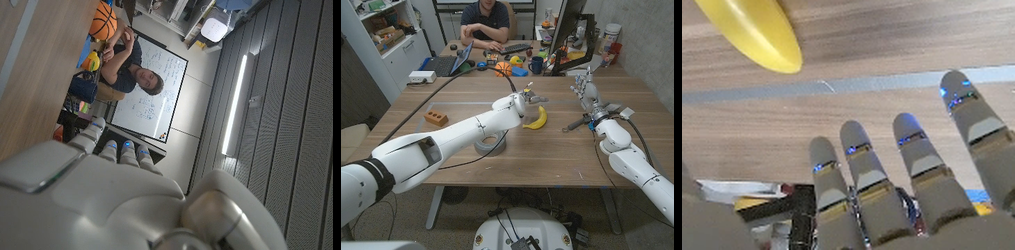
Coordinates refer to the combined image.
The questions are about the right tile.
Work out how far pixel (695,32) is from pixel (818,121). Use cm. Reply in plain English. Just about 13.9 centimeters.
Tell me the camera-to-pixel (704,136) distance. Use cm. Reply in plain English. Around 40.5 centimeters.
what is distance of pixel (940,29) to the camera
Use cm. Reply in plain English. 21.9 centimeters from the camera.
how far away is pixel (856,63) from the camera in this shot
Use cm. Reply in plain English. About 25.4 centimeters from the camera.
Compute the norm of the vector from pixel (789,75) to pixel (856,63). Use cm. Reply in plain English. Around 5.6 centimeters.
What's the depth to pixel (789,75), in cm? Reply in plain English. 27.6 centimeters or so.
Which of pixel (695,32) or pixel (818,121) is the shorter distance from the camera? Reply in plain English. Pixel (695,32) is closer.
